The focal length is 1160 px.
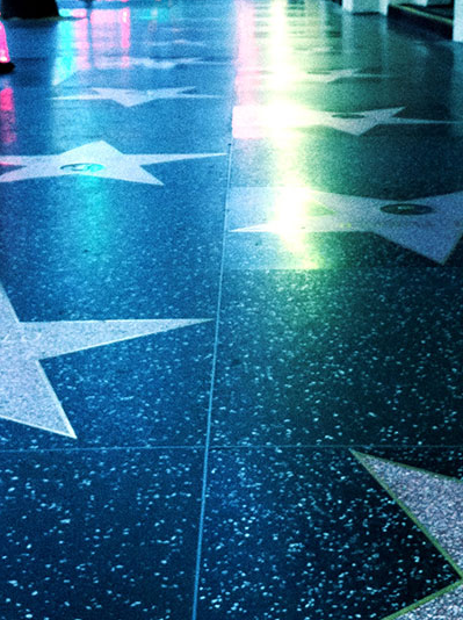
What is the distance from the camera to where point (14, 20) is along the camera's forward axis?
14.2m

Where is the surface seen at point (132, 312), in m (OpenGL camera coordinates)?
(-0.27, -0.01, -3.20)

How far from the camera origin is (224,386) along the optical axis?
2676 millimetres

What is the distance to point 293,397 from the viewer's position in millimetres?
2605

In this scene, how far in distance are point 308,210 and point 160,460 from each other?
2.22m

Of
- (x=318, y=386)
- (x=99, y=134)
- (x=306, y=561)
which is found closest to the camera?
(x=306, y=561)

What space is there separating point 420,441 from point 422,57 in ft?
27.8

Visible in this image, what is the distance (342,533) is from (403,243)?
204 cm

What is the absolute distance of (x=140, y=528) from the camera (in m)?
2.03

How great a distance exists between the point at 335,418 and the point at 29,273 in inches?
56.9

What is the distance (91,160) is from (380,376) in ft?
9.91

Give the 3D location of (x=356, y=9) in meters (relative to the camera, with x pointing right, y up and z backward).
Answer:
(1.99, 4.76, -18.14)

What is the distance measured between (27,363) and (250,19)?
1367cm

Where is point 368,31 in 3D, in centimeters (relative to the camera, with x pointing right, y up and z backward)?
(164, 333, -1372)

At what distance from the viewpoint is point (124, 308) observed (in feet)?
10.6

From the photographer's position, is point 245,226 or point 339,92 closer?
point 245,226

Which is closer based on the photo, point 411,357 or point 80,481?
point 80,481

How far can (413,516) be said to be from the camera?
2040 millimetres

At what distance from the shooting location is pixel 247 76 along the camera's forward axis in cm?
883

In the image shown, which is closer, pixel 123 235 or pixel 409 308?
pixel 409 308

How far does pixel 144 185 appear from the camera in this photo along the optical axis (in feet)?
16.1

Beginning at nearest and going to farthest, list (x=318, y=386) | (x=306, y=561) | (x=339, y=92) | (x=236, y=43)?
(x=306, y=561) → (x=318, y=386) → (x=339, y=92) → (x=236, y=43)

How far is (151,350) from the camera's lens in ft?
9.54
